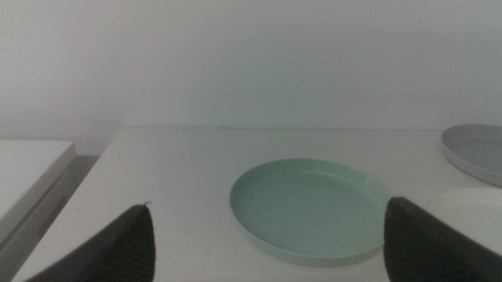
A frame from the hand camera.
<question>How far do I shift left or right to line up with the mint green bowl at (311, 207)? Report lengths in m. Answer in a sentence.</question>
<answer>The horizontal offset in the image from the tool tip to the mint green bowl at (311, 207) is 0.061 m to the right.</answer>
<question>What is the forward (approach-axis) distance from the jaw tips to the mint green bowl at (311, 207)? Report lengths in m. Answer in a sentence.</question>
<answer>Projected onto the approach axis, the distance from the fingertips to the mint green bowl at (311, 207) comes to 0.282 m.</answer>
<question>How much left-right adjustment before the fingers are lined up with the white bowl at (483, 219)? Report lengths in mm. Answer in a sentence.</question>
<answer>The off-center distance of the white bowl at (483, 219) from the gripper centerline is 252 mm to the right.</answer>
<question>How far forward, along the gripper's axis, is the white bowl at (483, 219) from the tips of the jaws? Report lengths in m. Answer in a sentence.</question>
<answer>The fingertips would come level with the white bowl at (483, 219) after a forward move of 0.265 m.</answer>
